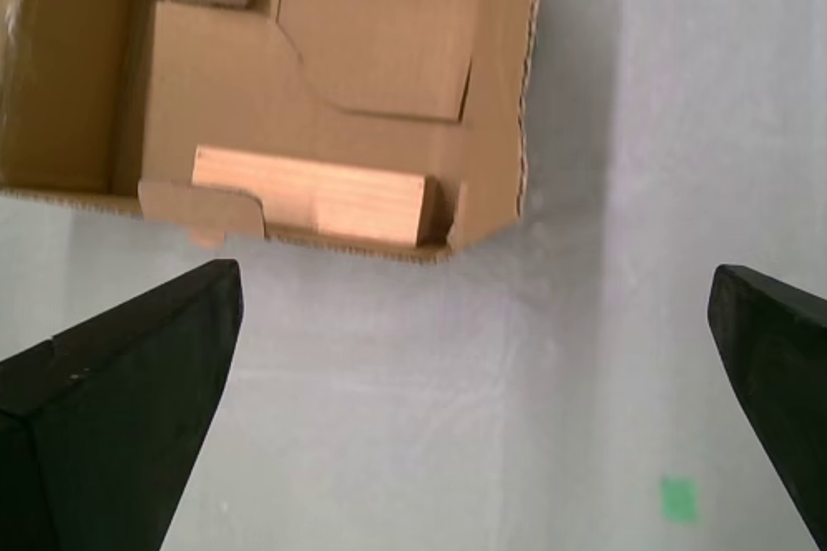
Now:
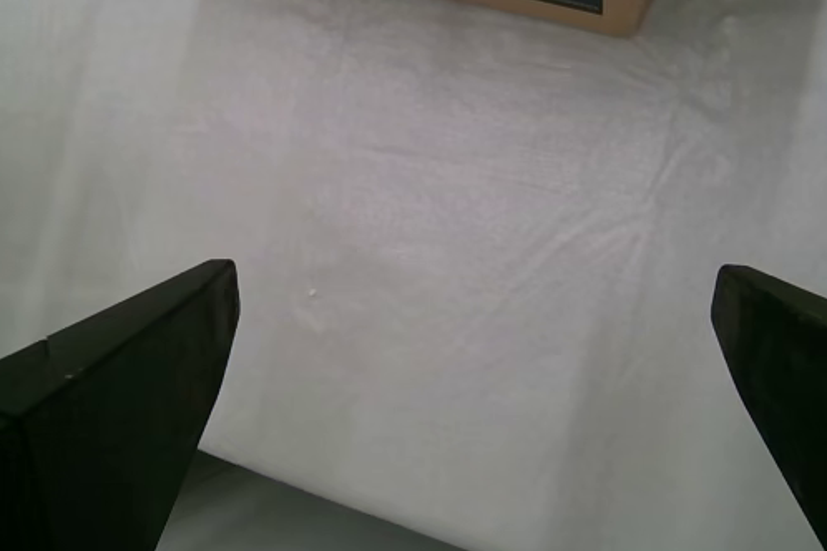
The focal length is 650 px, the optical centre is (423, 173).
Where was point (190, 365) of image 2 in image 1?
on the gripper
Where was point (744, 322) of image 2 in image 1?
on the gripper
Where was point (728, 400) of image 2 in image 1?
[585, 537]
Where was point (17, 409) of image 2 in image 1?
on the gripper
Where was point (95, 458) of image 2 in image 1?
on the gripper
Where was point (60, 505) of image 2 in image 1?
on the gripper
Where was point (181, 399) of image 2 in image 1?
on the gripper
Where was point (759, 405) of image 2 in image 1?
on the gripper
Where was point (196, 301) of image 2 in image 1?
on the gripper
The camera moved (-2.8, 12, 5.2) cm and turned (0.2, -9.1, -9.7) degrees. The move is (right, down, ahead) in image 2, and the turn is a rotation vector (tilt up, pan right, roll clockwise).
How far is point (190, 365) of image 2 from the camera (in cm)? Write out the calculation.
Match in image 1: it moves with the camera, so can't triangulate
Depth ≈ 8.8 cm
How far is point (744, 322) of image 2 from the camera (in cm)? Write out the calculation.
Match in image 1: it moves with the camera, so can't triangulate
Depth ≈ 9.8 cm
